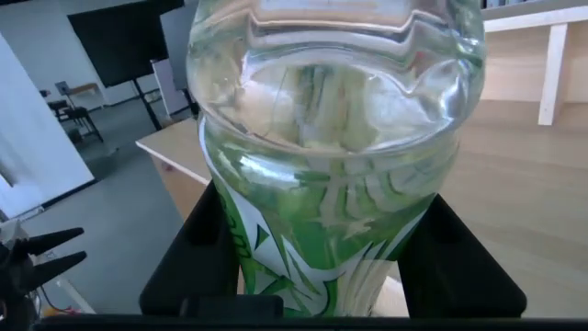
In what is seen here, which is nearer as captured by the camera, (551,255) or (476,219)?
(551,255)

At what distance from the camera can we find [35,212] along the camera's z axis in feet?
9.421

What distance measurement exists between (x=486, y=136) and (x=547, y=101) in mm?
101

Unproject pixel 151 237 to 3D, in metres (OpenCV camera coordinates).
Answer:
(-0.948, 0.481, 2.005)

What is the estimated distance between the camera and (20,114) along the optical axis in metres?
2.651

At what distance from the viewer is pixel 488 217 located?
1.193ft

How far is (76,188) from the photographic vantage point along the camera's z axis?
3.002 metres

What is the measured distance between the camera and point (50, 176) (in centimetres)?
284.0

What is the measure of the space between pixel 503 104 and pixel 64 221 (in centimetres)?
323.5

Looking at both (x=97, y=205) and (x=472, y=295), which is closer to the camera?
(x=472, y=295)

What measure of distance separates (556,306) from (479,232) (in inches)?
3.96

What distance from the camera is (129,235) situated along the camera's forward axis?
210.9 centimetres

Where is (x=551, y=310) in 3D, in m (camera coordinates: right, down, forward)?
(0.225, 0.125, 0.259)

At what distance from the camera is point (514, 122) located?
1.735ft

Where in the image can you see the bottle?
[335, 184]

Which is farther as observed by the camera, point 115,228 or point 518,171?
point 115,228

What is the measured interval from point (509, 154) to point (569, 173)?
0.262 ft

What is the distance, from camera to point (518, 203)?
14.49 inches
